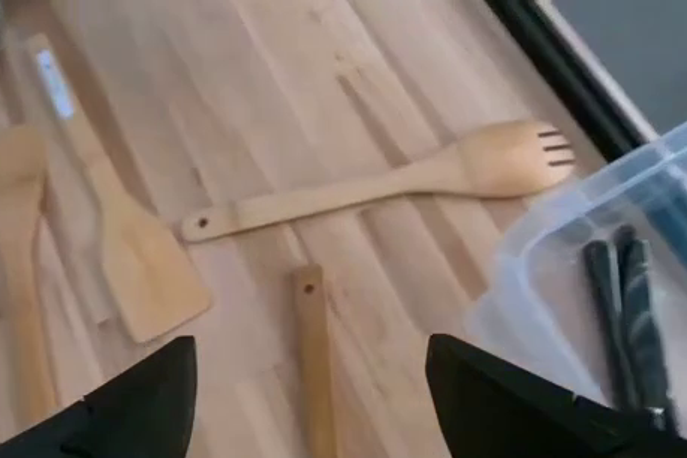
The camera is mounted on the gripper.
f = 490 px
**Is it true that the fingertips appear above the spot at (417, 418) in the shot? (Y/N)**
Y

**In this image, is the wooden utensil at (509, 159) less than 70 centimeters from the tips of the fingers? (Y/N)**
Y

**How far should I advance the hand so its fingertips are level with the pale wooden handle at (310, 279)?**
23.5 centimeters

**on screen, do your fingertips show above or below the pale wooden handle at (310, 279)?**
below

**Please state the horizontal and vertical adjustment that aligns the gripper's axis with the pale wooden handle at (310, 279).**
right 1.6 centimeters, then down 7.6 centimeters

